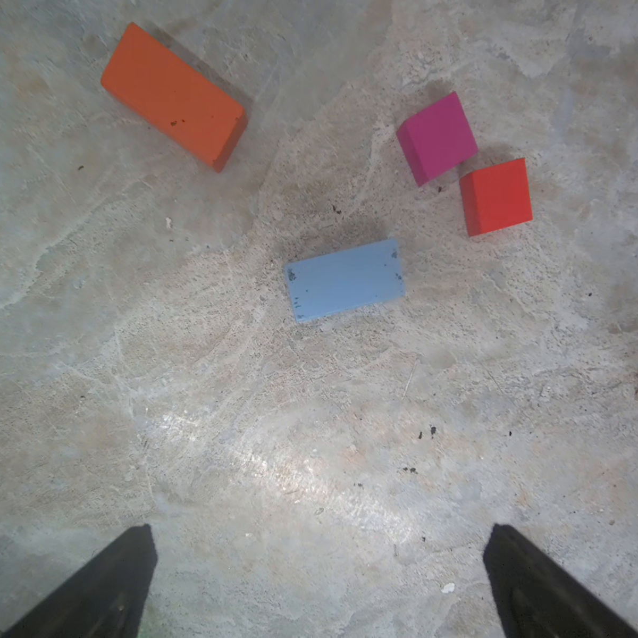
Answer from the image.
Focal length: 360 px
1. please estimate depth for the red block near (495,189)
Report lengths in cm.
Looks like 18.5 cm.
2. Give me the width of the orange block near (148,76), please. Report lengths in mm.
31 mm or so.
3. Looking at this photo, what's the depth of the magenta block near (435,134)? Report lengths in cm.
I'd say 17.8 cm.
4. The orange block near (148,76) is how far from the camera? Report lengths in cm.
Close to 16.5 cm.
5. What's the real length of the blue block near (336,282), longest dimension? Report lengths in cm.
It comes to about 6.0 cm.
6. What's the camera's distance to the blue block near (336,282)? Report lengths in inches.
That's 7.3 in.
